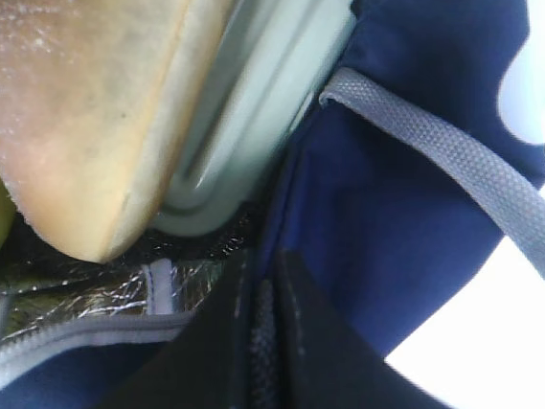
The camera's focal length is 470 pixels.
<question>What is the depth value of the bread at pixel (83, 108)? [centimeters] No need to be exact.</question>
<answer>12</answer>
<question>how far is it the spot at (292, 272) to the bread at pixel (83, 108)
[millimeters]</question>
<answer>70</answer>
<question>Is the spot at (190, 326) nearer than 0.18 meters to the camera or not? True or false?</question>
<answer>True</answer>
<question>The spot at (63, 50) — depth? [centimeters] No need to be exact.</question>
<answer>12</answer>
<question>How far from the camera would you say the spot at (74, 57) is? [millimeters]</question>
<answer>120</answer>
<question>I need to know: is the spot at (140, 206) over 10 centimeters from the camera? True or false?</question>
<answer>True</answer>
